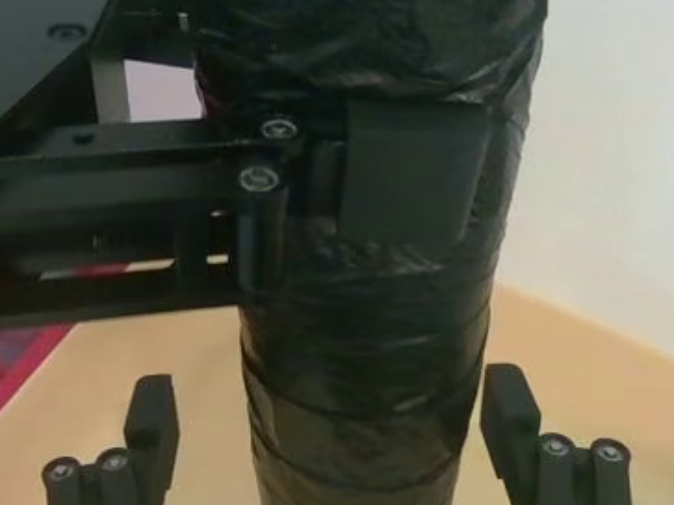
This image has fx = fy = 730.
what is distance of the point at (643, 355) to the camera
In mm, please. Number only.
317
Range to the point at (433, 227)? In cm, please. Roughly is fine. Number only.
11
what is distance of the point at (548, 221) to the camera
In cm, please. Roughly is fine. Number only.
30
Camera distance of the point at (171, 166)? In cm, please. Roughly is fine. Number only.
9
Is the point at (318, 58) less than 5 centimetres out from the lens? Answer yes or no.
no
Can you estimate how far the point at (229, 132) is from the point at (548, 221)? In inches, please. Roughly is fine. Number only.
9
